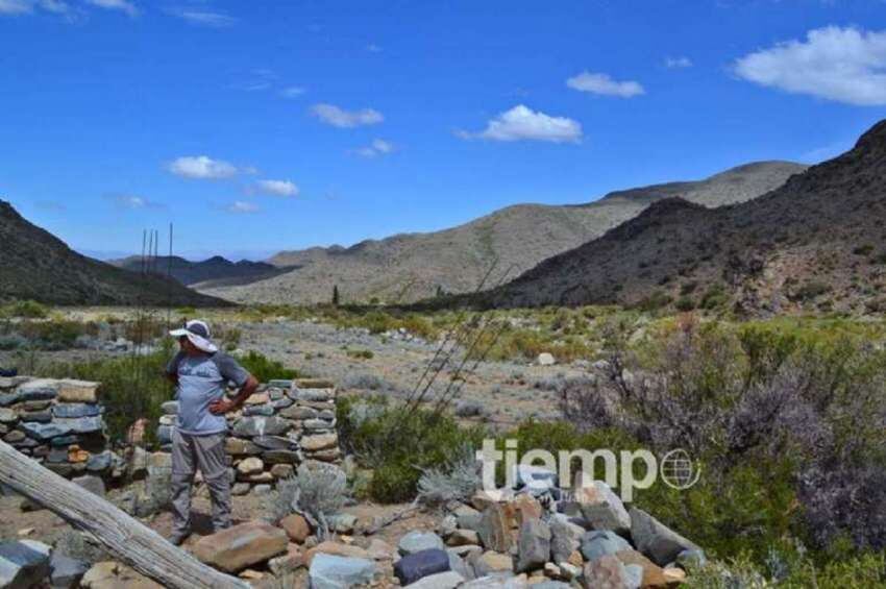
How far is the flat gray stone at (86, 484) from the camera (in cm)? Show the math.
Opposite edges: (71, 478), (105, 495)
True size ≈ 40.6 cm
Apparent size = √((105 - 71)² + (495 - 478)²) = 38 px
Focal length ≈ 850 px
Distance from the camera = focal length × true size / apparent size = 850 × 40.6 / 38 = 908.2 cm
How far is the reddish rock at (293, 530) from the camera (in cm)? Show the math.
Opposite edges: (284, 516), (304, 541)
True size ≈ 28.4 cm
Apparent size = √((304 - 284)² + (541 - 516)²) = 32 px
Distance from the camera = focal length × true size / apparent size = 850 × 28.4 / 32 = 754.4 cm
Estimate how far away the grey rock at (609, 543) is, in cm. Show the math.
Opposite edges: (581, 552), (627, 541)
True size ≈ 33.2 cm
Apparent size = √((627 - 581)² + (552 - 541)²) = 47 px
Distance from the camera = focal length × true size / apparent size = 850 × 33.2 / 47 = 600.4 cm
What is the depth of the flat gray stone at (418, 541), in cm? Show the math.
Opposite edges: (397, 546), (442, 539)
True size ≈ 34.2 cm
Apparent size = √((442 - 397)² + (546 - 539)²) = 46 px
Distance from the camera = focal length × true size / apparent size = 850 × 34.2 / 46 = 632.0 cm
